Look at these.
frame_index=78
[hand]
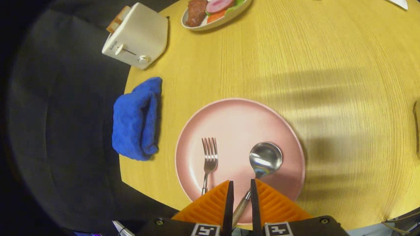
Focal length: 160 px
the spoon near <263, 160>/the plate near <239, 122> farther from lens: plate
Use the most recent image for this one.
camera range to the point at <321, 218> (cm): 5.5
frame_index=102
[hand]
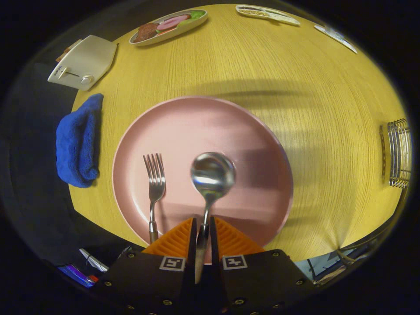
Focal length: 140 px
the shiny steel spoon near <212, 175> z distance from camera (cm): 13.7
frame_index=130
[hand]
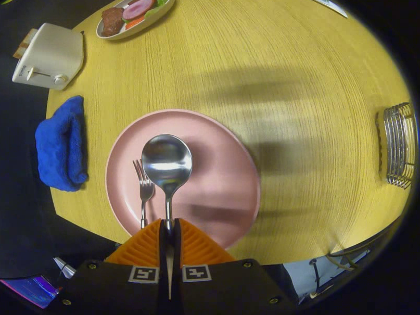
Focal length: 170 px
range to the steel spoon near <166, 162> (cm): 13.1
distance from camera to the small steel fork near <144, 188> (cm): 21.0
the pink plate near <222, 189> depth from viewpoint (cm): 18.7
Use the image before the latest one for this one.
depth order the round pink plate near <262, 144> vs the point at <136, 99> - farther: point at <136, 99>
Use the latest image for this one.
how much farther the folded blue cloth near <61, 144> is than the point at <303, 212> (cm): 3.1
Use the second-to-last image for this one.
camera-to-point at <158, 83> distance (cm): 17.3
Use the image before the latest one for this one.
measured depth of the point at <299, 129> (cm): 12.8
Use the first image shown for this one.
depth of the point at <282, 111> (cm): 20.1
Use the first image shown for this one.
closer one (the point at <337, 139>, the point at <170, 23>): point at <337, 139>
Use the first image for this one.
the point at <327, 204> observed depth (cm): 13.9
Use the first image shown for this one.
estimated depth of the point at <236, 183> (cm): 21.5
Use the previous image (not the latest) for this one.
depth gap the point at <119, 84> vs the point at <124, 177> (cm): 3.8
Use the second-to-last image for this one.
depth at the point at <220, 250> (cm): 7.6
